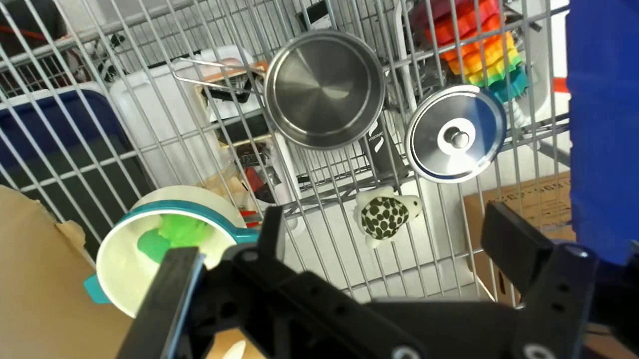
<question>What depth does the camera see the steel lid at? Report lengths in millimetres. Answer in JSON.</question>
<answer>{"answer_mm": 351}</answer>
<question>For my lab report, what is the width of the steel pot? Report lengths in millimetres. Answer in JSON.</question>
<answer>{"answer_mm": 103}</answer>
<question>Camera distance of the steel pot? Report lengths in millimetres. Answer in JSON.</question>
<answer>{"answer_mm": 319}</answer>
<question>Tell me how far it is between the turtle toy @ x=384, y=218 and the steel pot @ x=324, y=89. Report lengths in millimetres. Answer in JSON.</question>
<answer>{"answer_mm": 137}</answer>
<question>Depth reading at the turtle toy? Report lengths in millimetres. Answer in JSON.</question>
<answer>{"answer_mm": 359}</answer>
